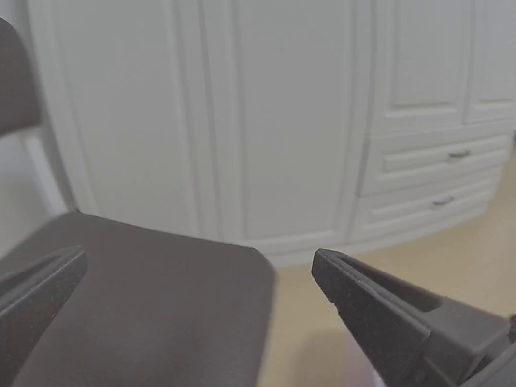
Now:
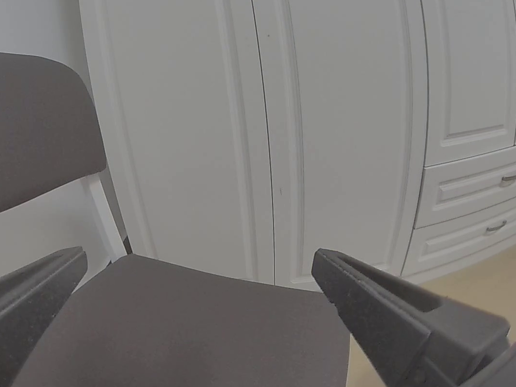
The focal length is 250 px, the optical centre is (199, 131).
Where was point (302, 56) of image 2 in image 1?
[244, 16]
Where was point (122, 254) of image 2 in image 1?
[63, 211]
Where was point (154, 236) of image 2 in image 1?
[98, 194]
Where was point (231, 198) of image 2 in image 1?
[174, 157]
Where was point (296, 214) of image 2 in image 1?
[239, 174]
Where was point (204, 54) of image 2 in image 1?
[146, 12]
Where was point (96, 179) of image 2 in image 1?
[33, 134]
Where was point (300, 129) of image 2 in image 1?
[241, 89]
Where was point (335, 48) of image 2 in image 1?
[279, 10]
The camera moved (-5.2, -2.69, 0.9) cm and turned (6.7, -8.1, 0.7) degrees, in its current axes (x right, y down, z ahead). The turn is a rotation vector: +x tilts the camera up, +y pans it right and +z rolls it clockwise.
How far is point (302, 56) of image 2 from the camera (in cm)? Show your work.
Match in image 1: (244, 16)
Lens distortion: too large to triangulate
Depth ≈ 48.6 cm
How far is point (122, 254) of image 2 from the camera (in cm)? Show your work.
Match in image 1: (63, 211)
Lens distortion: too large to triangulate
Depth ≈ 41.4 cm
